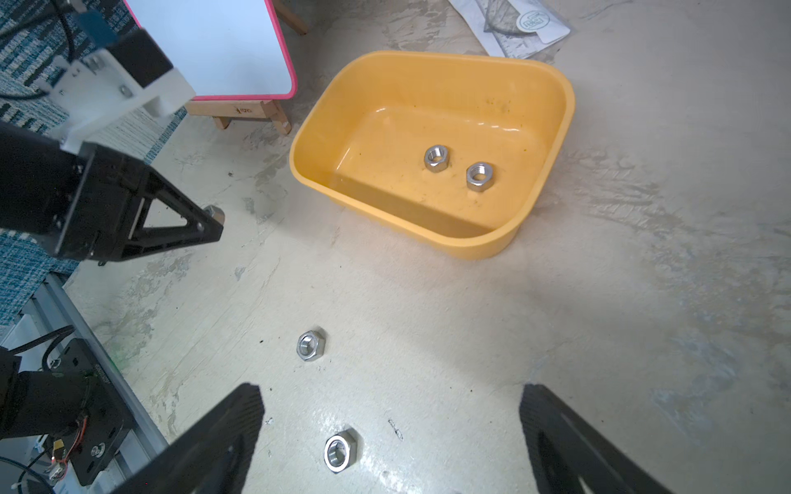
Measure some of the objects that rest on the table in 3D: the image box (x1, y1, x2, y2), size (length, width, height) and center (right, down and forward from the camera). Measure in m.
1. yellow plastic bin: [290, 51, 575, 259]; [0.247, 0.168, 0.067]; [0.018, -0.090, 0.282] m

